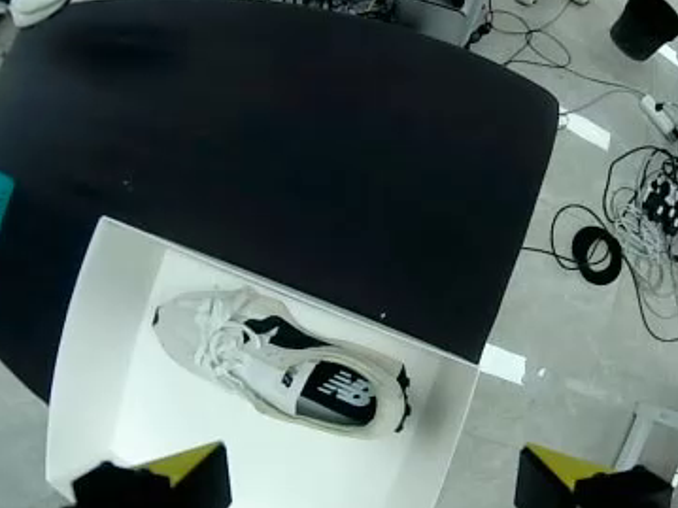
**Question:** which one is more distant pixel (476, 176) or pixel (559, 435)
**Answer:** pixel (559, 435)

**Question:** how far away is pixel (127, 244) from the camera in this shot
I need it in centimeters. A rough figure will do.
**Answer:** 40 centimeters

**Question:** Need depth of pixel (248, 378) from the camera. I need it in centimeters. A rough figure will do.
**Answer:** 35 centimeters

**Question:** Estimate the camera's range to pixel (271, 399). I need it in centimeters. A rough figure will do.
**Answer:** 34 centimeters

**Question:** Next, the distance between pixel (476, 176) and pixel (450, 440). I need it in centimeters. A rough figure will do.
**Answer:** 31 centimeters

